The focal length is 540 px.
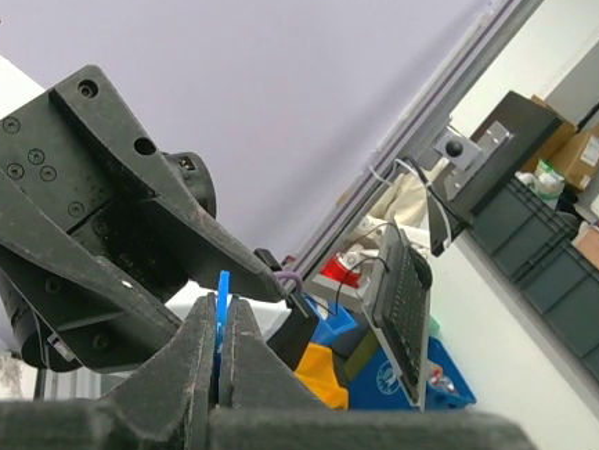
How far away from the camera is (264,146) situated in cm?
74.8

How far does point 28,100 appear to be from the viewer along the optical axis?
0.211 metres

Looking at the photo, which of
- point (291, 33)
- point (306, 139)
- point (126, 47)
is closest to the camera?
point (126, 47)

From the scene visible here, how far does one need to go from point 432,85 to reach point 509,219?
2094 millimetres

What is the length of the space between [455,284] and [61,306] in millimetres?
2797

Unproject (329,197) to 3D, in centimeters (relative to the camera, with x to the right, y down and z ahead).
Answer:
(4.5, -4.2, 84.1)

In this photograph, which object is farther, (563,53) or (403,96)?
(563,53)

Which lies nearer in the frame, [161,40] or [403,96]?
[161,40]

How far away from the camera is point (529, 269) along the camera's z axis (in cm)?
251.1

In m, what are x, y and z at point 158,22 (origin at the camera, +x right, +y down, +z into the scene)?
(-0.160, -0.228, 0.605)

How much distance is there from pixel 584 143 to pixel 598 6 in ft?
1.989

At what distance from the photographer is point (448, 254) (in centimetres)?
292.5

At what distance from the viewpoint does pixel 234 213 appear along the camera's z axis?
0.805 metres

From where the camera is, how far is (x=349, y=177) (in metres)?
0.830

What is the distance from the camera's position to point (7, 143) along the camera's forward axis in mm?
193

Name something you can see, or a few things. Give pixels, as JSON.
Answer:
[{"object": "keyring", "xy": [223, 298]}]

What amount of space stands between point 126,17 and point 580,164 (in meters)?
2.525

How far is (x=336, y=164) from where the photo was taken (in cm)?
80.5
